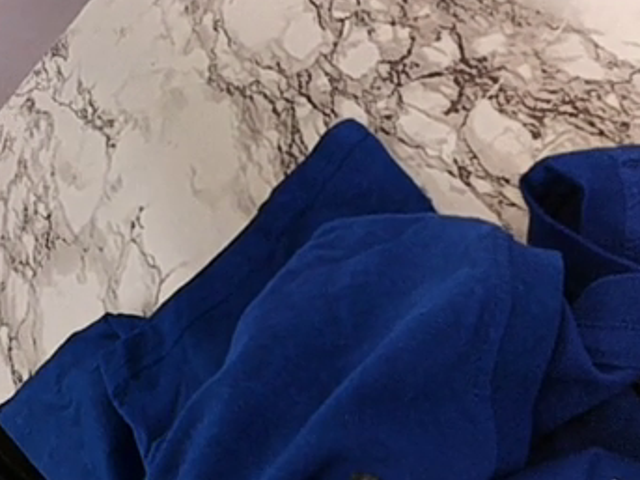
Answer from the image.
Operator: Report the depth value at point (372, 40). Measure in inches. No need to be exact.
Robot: 12 in.
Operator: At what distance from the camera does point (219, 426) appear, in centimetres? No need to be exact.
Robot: 14 cm.
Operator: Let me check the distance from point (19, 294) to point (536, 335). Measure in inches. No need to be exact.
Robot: 13 in.
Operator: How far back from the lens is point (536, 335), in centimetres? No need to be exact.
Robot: 15 cm.
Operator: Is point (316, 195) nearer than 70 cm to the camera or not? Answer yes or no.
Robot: Yes.
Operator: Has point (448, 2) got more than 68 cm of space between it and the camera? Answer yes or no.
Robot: No.
